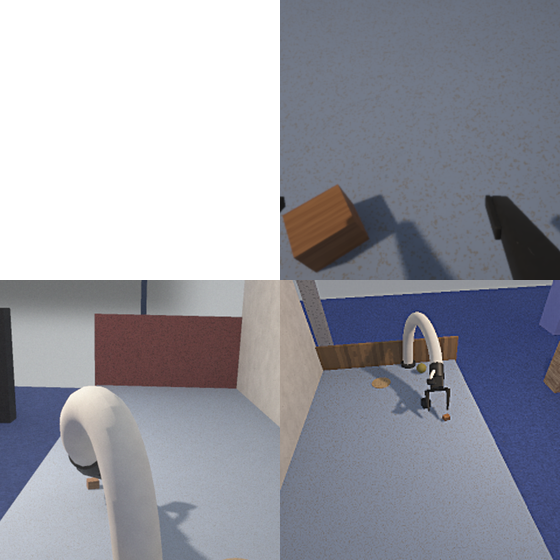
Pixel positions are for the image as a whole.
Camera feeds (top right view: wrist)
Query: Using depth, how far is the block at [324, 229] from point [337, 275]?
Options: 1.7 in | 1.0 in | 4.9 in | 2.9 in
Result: 1.0 in
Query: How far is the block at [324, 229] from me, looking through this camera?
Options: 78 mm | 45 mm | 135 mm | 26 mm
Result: 135 mm
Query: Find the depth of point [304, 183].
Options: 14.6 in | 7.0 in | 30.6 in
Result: 7.0 in
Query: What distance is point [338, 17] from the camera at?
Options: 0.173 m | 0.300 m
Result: 0.300 m
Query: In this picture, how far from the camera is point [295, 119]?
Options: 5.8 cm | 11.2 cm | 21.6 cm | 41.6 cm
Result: 21.6 cm
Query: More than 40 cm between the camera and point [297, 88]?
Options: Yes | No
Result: No
